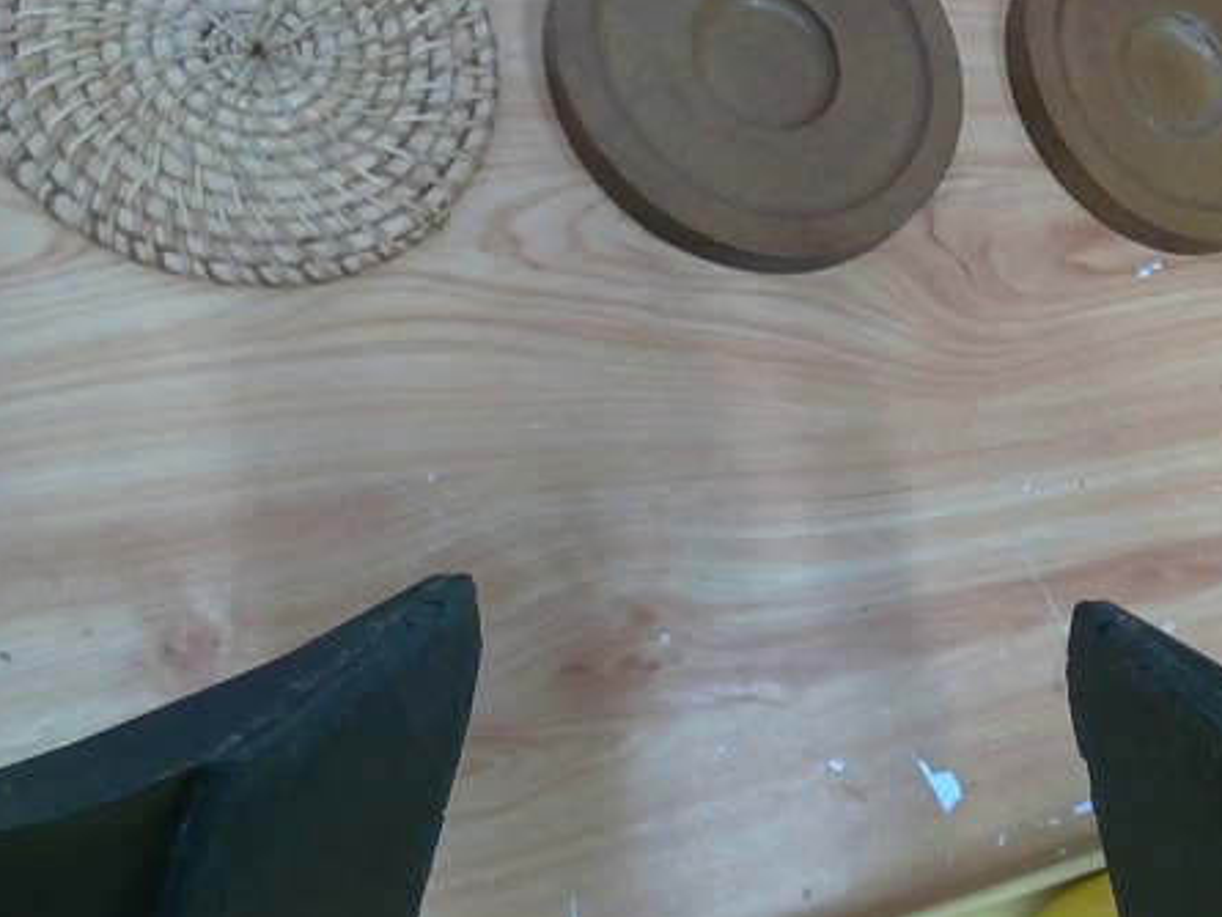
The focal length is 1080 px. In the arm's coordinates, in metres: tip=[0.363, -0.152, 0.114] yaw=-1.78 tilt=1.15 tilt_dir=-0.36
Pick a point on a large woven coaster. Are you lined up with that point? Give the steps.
Large woven coaster: pixel (223, 53)
Going straight down, the gripper lands at: (630, 665)
Gap right in the picture ~ -0.099 m
Gap up in the picture ~ 0.125 m
Picture right, in the arm's axes = (cos(yaw), sin(yaw)) = (cos(-1.78), sin(-1.78)) = (-0.208, -0.978)
Picture up, in the arm's axes = (-sin(yaw), cos(yaw)) = (0.978, -0.208)
Move = gap right * picture right + gap up * picture up = -0.099 * (-0.208, -0.978) + 0.125 * (0.978, -0.208) = (0.143, 0.071) m
New position = tip + move = (0.363, -0.152) + (0.143, 0.071) = (0.506, -0.081) m
Length of the move = sqrt(0.143**2 + 0.071**2) = 0.160 m
Lined up (within 0.02 m)? 0.160 >= 0.02, so no
